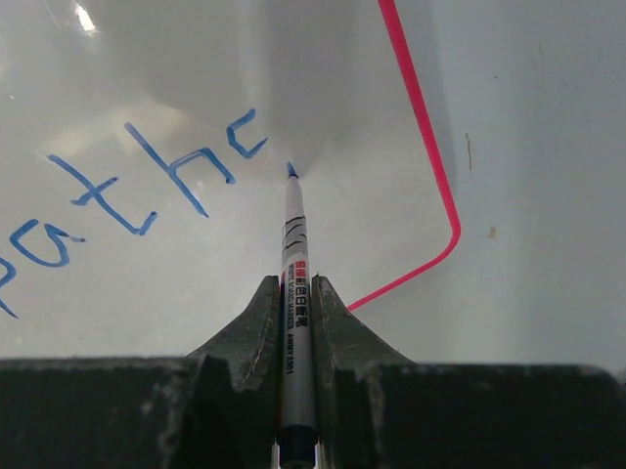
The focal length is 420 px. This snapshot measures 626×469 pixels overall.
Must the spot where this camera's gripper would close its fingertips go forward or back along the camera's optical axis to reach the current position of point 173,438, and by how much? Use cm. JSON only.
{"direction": "back", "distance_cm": 11.5}

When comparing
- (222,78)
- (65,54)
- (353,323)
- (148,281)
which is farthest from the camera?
(148,281)

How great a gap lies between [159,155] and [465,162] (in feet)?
0.689

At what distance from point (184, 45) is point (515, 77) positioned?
238 millimetres

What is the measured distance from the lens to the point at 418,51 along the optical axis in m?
0.299

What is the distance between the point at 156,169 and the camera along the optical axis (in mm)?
172

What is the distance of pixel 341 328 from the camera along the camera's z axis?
0.094m

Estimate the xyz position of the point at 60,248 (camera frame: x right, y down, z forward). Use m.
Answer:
(-0.114, 0.006, 0.184)

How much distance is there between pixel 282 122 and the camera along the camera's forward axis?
0.573 ft

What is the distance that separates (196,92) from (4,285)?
0.130 meters

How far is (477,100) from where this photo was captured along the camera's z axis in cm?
29.3

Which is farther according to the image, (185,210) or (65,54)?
(185,210)

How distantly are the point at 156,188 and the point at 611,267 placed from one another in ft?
0.953

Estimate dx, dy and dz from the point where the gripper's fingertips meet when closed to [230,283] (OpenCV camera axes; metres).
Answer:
(-0.040, 0.009, 0.080)

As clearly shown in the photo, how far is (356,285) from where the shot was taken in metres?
0.263

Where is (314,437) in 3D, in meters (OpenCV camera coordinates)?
(0.000, 0.042, 0.086)

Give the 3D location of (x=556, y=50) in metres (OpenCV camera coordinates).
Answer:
(0.164, -0.125, 0.287)

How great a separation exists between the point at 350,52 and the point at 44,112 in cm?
11.4

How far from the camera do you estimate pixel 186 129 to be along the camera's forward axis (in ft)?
0.539

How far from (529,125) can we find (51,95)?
11.07 inches

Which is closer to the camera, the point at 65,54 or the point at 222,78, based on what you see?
the point at 65,54

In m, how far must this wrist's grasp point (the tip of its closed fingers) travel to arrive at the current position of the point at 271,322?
0.052

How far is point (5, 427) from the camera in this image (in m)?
0.030

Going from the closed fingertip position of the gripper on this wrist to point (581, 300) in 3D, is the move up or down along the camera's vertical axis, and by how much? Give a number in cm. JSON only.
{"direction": "down", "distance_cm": 2.7}

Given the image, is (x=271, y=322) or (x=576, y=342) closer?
(x=271, y=322)

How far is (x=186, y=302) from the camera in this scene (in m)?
0.230

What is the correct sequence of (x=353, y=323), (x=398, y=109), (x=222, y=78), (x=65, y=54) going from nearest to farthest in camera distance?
1. (x=353, y=323)
2. (x=65, y=54)
3. (x=222, y=78)
4. (x=398, y=109)
